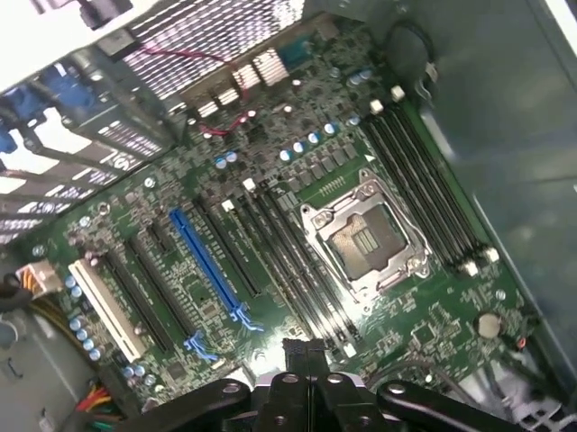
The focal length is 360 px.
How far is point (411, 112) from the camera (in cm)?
29.0
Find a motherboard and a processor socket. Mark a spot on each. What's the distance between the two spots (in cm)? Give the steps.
Motherboard: pixel (321, 220), depth ≈ 28.1 cm
Processor socket: pixel (363, 234), depth ≈ 28.6 cm
Difference in the image plane ≈ 3.6 cm
Depth difference = 28.6 - 28.1 = 0.5 cm
Straight-line distance = sqrt(difference in the image plane^2 + depth difference^2) = sqrt(3.6^2 + 0.5^2) = 3.6 cm
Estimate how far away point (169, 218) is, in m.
0.27
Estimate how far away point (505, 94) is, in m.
0.20
